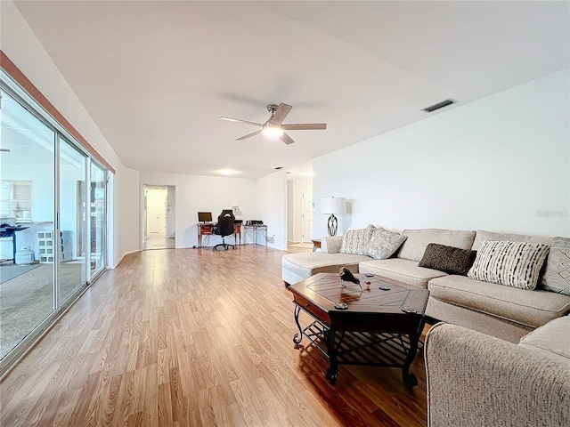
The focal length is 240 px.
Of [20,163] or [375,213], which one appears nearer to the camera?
[20,163]

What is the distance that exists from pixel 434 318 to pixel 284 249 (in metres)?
4.95

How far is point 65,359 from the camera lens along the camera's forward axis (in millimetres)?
1807

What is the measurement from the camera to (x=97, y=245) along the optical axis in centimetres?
437

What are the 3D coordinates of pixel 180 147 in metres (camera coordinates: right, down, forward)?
(-2.01, -1.27, 4.64)

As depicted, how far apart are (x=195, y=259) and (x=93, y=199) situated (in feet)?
8.33

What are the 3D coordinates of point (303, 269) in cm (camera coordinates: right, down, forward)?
(23, 71, 306)

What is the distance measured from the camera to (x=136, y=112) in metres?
3.05

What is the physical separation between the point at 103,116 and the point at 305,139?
290 cm

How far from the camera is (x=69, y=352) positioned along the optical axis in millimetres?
1896

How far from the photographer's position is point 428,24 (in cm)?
165

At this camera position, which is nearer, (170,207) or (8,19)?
(8,19)

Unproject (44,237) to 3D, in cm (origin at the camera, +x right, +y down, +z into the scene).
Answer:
(-247, 25, 249)

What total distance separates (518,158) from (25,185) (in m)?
4.83

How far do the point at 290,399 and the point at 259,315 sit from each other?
1216 millimetres

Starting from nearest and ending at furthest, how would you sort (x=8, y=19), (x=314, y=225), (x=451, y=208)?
(x=8, y=19) < (x=451, y=208) < (x=314, y=225)

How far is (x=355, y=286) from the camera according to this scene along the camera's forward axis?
209 centimetres

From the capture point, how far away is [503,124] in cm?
263

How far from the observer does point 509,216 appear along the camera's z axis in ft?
8.53

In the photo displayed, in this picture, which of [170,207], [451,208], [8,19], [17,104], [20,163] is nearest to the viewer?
[8,19]

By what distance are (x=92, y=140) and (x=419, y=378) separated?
4.48 m

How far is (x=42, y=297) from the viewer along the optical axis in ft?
8.54

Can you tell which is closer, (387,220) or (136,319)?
(136,319)
